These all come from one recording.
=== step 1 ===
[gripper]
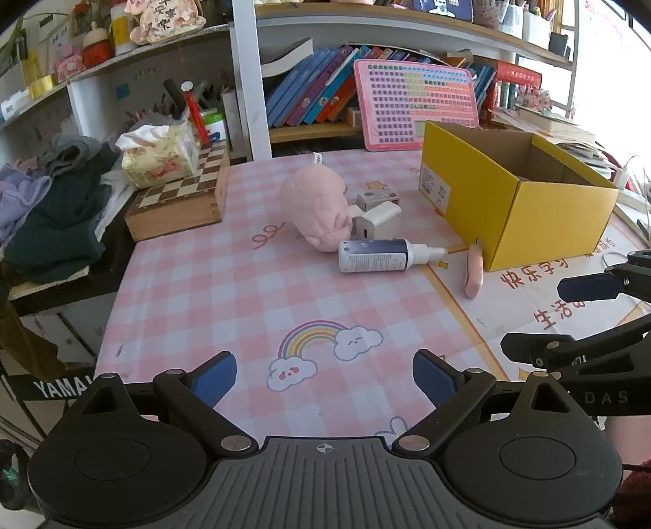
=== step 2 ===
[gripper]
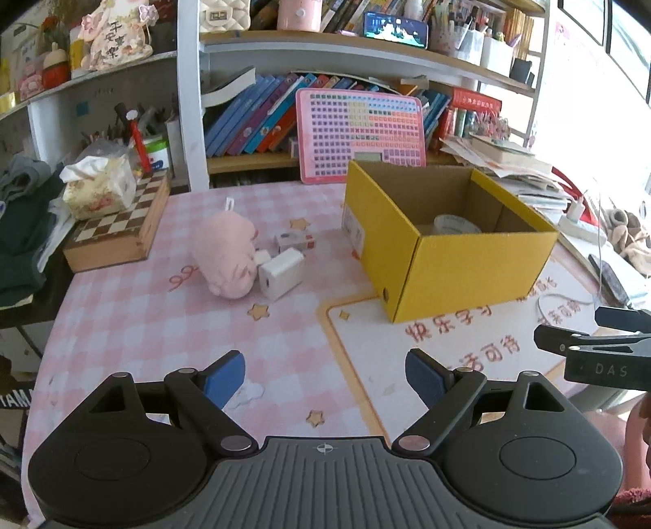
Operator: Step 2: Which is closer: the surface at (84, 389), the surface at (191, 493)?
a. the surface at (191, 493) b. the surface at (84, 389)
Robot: a
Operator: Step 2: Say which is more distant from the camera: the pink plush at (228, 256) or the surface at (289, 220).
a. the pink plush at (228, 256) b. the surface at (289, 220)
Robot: b
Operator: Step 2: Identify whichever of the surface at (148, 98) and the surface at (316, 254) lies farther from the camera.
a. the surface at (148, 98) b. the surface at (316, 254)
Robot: a
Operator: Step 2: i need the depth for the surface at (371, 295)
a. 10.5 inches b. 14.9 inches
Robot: b
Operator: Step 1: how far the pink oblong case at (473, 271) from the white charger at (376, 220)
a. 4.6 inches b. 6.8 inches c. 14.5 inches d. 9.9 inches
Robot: a
